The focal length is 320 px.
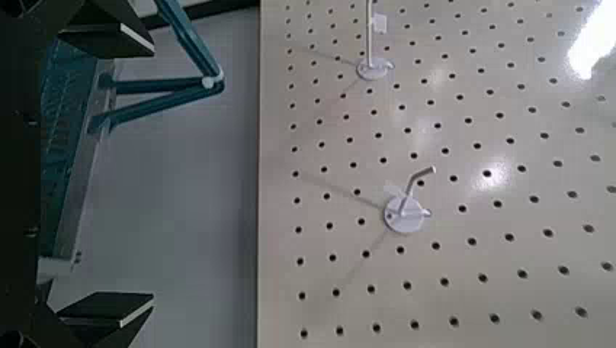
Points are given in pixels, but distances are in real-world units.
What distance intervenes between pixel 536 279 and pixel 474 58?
0.741ft

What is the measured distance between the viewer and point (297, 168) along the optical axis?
1.045ft

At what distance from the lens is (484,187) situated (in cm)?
27.3

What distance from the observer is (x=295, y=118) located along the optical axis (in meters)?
0.346

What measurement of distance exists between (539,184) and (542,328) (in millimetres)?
114

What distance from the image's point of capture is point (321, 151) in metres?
0.321

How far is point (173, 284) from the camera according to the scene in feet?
1.049

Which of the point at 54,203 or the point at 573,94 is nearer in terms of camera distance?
the point at 54,203

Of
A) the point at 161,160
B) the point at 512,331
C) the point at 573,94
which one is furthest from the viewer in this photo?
the point at 161,160

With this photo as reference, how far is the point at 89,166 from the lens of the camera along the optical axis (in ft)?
0.821

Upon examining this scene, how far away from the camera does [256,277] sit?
0.305 metres

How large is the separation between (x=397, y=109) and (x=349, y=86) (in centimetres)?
6.1

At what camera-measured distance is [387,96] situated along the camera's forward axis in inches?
13.15

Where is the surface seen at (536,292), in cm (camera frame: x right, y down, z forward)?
(17.0, 8.7, 23.3)

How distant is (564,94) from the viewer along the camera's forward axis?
0.294 m

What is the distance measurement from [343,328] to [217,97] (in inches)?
12.76

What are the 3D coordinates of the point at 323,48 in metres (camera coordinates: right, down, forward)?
(0.017, -0.156, 0.383)

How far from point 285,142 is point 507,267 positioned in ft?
0.751

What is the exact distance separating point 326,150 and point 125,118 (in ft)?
0.607

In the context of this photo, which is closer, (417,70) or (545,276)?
(545,276)

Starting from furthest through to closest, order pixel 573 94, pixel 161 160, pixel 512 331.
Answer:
pixel 161 160 → pixel 573 94 → pixel 512 331

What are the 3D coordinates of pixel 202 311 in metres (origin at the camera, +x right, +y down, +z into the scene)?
(-0.103, 0.131, 0.303)
